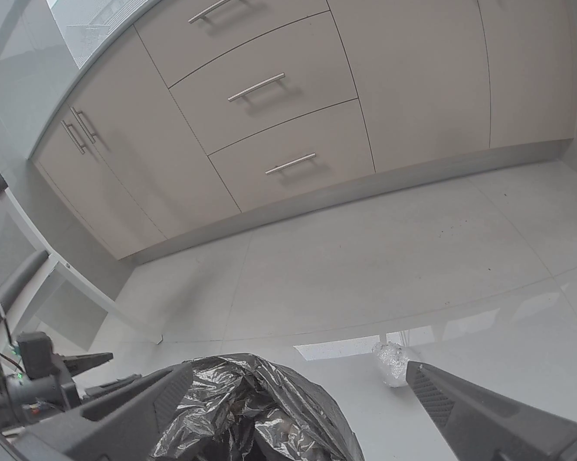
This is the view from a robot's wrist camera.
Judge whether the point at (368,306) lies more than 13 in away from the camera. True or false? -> True.
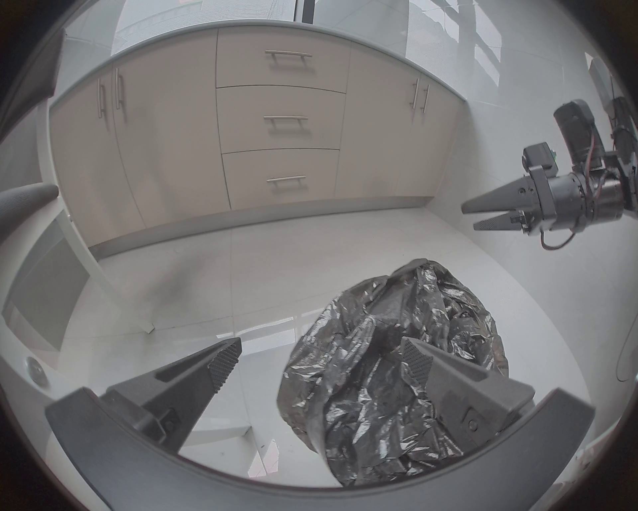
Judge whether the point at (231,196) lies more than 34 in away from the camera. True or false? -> False.
